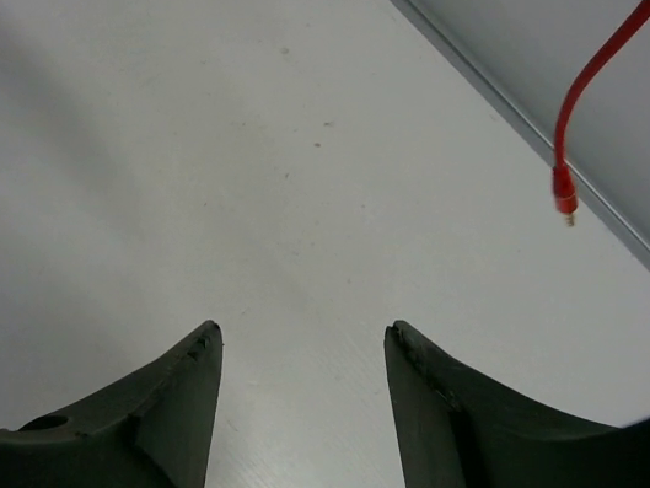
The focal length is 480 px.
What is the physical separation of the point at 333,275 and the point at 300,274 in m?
0.028

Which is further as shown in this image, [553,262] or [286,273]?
[553,262]

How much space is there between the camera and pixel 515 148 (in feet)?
1.721

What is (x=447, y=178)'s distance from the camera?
479mm

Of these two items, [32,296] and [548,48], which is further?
[548,48]

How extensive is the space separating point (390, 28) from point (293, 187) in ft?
0.782

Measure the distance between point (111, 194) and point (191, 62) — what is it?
0.497ft

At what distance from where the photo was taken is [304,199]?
42.1cm

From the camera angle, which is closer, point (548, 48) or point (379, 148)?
point (379, 148)

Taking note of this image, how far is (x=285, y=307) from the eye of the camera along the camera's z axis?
1.243 feet

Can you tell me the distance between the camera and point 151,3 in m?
0.450

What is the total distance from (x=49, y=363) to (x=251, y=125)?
0.820 feet

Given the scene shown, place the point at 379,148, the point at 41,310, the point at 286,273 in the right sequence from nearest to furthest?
the point at 41,310, the point at 286,273, the point at 379,148

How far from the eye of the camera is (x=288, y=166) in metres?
0.429

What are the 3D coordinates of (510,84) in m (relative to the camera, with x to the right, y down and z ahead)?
(0.220, -0.189, 0.583)

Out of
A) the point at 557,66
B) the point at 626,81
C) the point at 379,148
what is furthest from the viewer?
the point at 557,66

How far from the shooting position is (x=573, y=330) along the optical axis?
45.6cm

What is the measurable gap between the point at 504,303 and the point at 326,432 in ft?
0.673

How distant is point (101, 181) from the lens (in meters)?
0.371

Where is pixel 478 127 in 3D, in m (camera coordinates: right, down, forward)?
(0.162, -0.123, 0.519)

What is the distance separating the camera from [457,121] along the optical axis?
0.514 metres

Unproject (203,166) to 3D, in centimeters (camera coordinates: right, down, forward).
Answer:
(-10.2, -6.5, 40.3)

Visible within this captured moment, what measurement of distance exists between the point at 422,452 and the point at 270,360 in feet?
0.876
